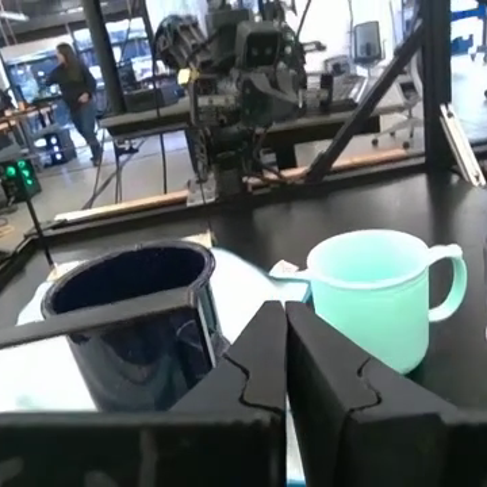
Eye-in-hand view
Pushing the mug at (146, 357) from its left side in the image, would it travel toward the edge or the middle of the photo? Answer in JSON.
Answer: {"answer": "the middle"}
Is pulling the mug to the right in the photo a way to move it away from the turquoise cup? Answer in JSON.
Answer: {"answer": "no"}
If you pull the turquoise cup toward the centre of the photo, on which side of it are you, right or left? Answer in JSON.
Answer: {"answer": "left"}
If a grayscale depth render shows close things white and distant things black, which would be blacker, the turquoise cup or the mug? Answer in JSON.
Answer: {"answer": "the turquoise cup"}
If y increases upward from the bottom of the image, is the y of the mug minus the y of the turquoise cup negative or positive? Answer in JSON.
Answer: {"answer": "negative"}
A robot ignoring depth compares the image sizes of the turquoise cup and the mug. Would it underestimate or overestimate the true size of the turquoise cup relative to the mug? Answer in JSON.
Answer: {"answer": "underestimate"}
